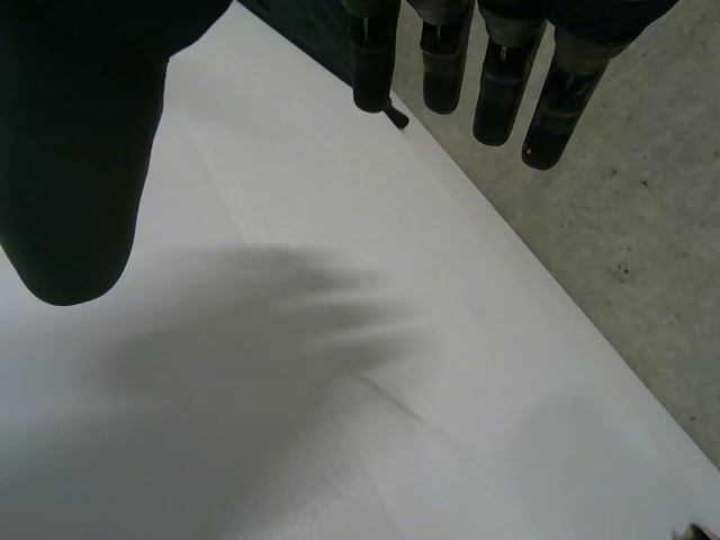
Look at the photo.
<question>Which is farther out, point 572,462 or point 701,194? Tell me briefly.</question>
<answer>Point 701,194, it's more distant.</answer>
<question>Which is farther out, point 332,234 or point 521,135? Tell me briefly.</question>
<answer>Point 521,135, it's more distant.</answer>
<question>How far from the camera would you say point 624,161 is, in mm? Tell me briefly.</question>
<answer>Close to 592 mm.</answer>
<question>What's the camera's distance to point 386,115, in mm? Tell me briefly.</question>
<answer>Somewhere near 624 mm.</answer>
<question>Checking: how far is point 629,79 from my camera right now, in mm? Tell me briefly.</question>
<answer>I'd estimate 589 mm.</answer>
